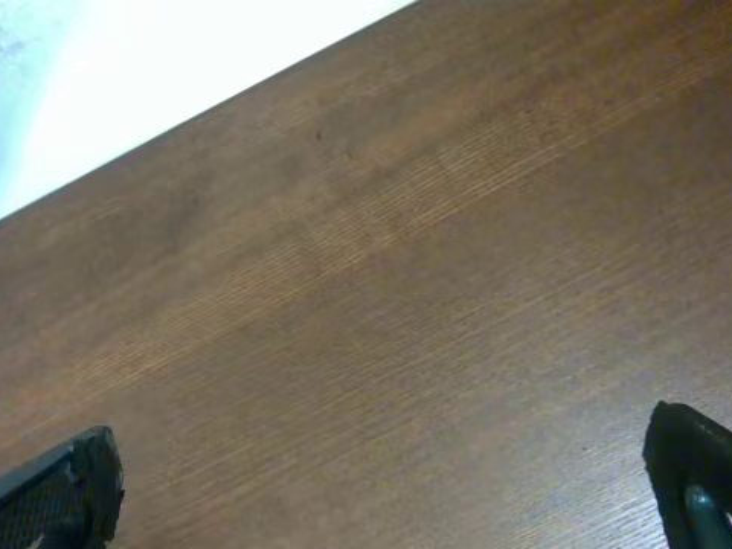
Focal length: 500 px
**Question:** Of the surface at [121, 70] and the surface at [555, 125], which one is farther from the camera?
**Answer:** The surface at [555, 125] lies farther out.

**Question:** So how far is the surface at [378, 162] from the surface at [267, 359]?
**Answer:** Around 5.9 inches, point to point.

**Question:** Tell me the distance between the camera and the surface at [205, 449].
**Answer:** That's 12.3 inches.

